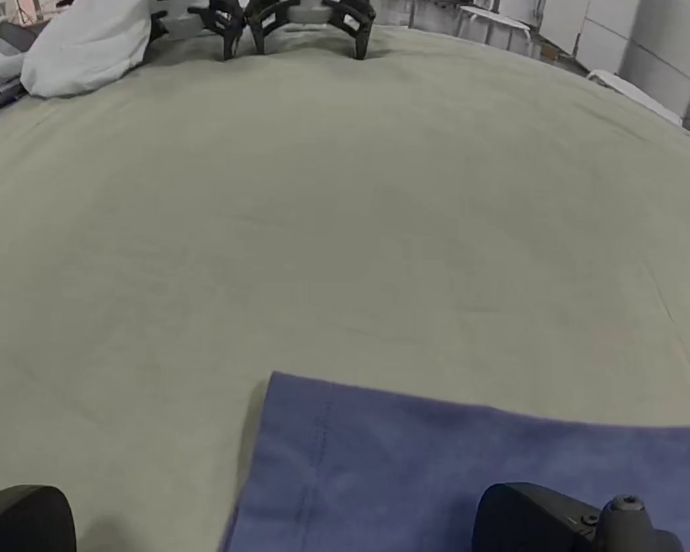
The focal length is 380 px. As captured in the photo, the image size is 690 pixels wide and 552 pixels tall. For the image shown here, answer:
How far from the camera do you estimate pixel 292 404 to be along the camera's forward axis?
11.1cm

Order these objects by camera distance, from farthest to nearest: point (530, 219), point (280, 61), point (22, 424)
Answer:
1. point (280, 61)
2. point (530, 219)
3. point (22, 424)

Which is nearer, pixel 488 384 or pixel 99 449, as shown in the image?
pixel 99 449

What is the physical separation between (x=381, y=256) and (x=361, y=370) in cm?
5.9

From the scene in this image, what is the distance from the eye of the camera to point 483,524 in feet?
0.269

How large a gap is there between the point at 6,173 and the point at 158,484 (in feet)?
0.853

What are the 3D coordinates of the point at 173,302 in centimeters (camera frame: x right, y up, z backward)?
(-6.6, -1.0, -13.6)

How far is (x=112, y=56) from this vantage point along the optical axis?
307 millimetres

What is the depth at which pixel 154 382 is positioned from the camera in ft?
0.365

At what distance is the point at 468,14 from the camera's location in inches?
51.55

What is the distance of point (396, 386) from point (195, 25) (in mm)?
482

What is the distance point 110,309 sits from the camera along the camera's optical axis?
0.129 m

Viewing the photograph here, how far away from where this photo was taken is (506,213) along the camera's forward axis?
207mm

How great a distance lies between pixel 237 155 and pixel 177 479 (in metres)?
0.182

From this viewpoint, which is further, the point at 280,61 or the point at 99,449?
the point at 280,61

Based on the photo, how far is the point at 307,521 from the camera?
0.090 m

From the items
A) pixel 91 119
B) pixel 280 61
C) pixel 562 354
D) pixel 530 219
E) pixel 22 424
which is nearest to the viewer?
pixel 22 424

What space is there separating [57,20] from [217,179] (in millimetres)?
381

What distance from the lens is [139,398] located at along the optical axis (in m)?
0.107

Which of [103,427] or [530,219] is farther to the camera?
[530,219]

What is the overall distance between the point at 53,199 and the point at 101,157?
0.160ft

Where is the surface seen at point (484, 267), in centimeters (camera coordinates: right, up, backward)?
(6.6, 0.5, -17.2)

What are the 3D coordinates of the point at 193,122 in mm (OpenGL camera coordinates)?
(-106, 115, -246)
